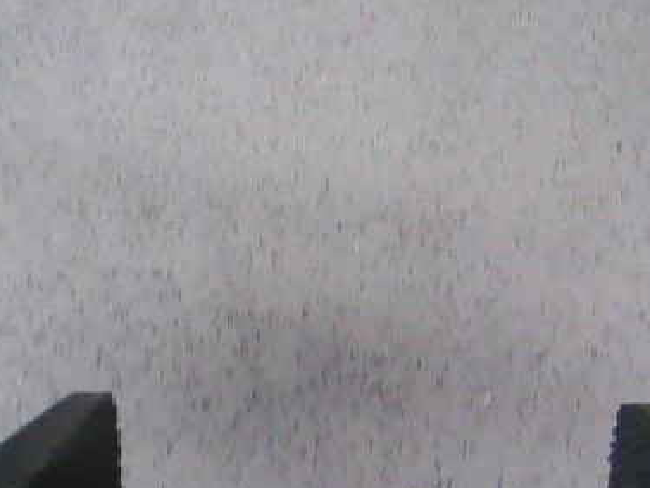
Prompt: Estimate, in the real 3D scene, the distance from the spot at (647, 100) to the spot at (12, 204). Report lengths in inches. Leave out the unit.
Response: 12.2

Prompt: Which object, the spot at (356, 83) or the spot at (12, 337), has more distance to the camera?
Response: spot at (356, 83)

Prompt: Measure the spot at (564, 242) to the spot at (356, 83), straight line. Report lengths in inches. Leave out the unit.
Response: 5.3

